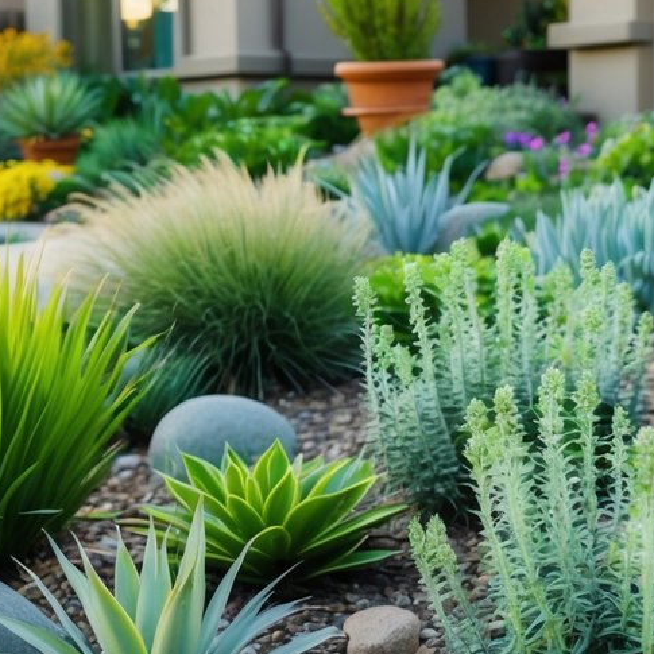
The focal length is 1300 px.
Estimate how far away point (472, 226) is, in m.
6.598
